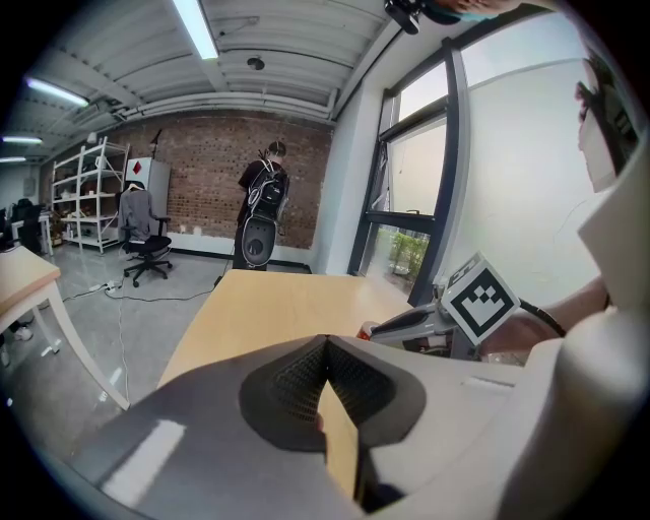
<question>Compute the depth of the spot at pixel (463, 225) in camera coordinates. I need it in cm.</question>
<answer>64.1 centimeters</answer>
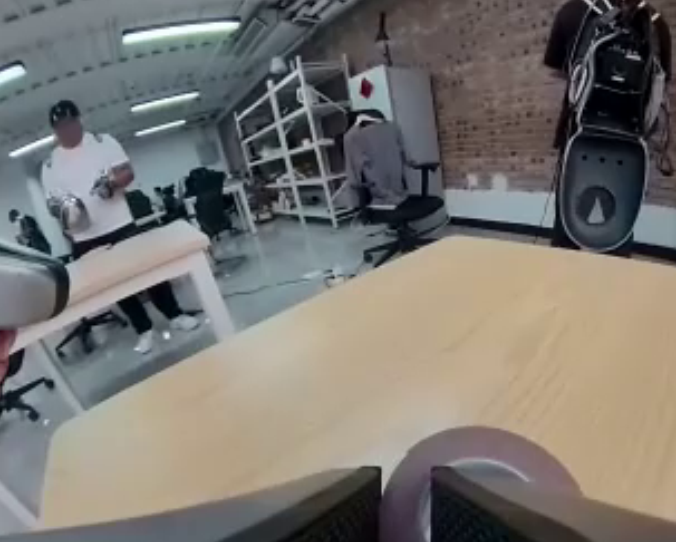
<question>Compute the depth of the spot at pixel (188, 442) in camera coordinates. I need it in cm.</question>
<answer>23.6 centimeters</answer>
